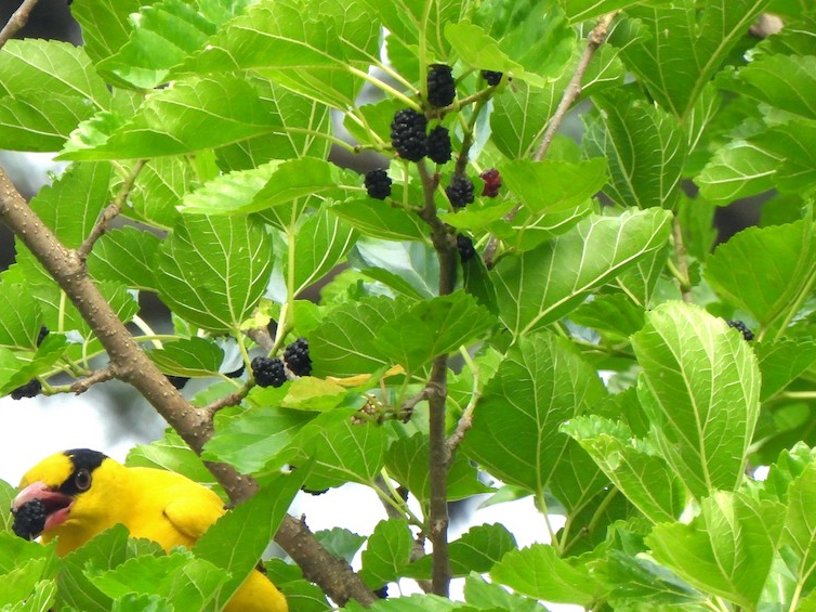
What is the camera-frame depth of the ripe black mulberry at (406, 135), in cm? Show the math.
Edges: (409, 108), (409, 161)
Physical size across the view ~ 2.3 cm
Apparent size = 161 - 108 = 53 px
Focal length ~ 17710 px
Depth = focal length * physical size / apparent size = 17710 * 2.3 / 53 = 768.5 cm
